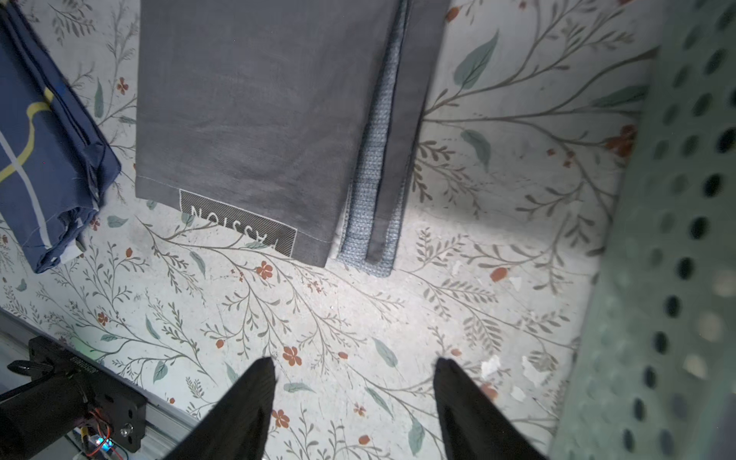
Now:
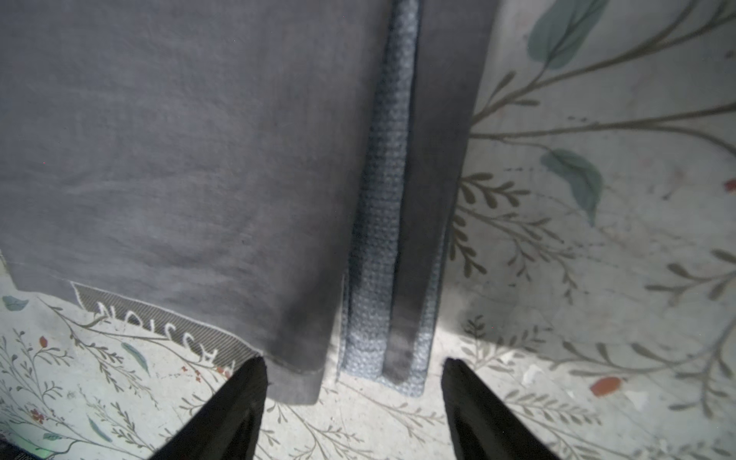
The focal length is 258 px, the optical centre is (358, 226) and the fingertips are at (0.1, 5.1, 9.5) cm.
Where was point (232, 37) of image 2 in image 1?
[307, 56]
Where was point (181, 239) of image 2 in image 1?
[258, 163]
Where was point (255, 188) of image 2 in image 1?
[305, 136]
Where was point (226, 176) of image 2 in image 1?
[289, 130]
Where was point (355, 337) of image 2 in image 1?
[351, 231]
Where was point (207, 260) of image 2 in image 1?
[271, 176]
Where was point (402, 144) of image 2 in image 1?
[387, 116]
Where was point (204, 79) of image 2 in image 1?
[288, 76]
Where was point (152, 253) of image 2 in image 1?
[238, 171]
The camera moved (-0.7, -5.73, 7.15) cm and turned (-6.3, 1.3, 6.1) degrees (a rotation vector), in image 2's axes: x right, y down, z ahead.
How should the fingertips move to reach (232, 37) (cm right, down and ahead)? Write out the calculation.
Same point in image 1: (307, 56)
Lens distortion: small, but non-square pixels can throw off triangulation
Estimated depth ≈ 8.4 cm
Right of the camera ≈ -4.1 cm
Down from the camera ≈ -5.8 cm
Offset = (right, down, depth) − fingertips = (-4.1, -5.8, 8.4) − (0.1, 5.1, 9.5) = (-4.2, -10.9, -1.1) cm
Between the fingers? no
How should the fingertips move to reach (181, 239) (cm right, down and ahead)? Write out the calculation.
Same point in image 1: (258, 163)
Lens distortion: small, but non-square pixels can throw off triangulation
Estimated depth ≈ 10.9 cm
Right of the camera = (x − centre x) × depth ÷ focal length = (181 − 358) × 10.9 ÷ 258 = -7.5 cm
Down from the camera = (y − centre y) × depth ÷ focal length = (239 − 226) × 10.9 ÷ 258 = 0.5 cm
Offset = (right, down, depth) − fingertips = (-7.5, 0.5, 10.9) − (0.1, 5.1, 9.5) = (-7.6, -4.6, 1.4) cm
Between the fingers? no
